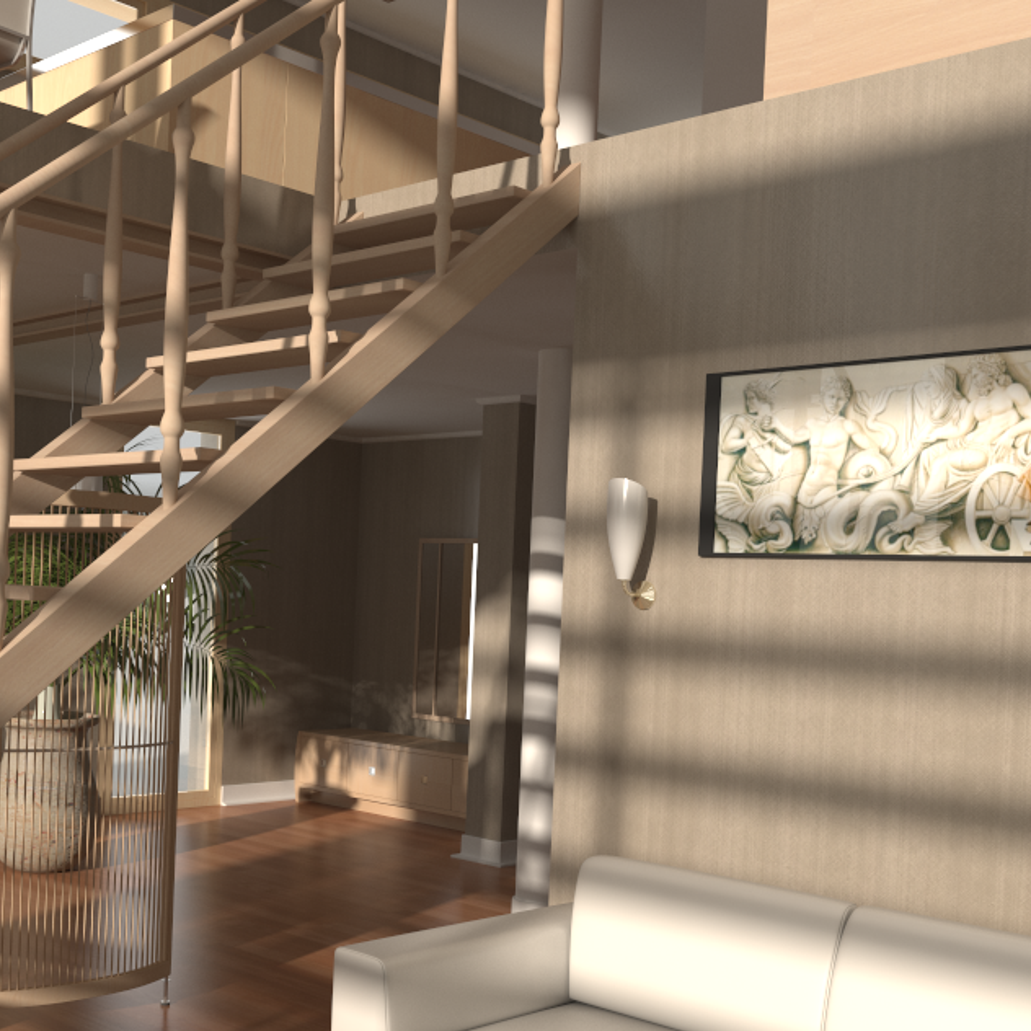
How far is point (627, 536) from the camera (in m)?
3.91
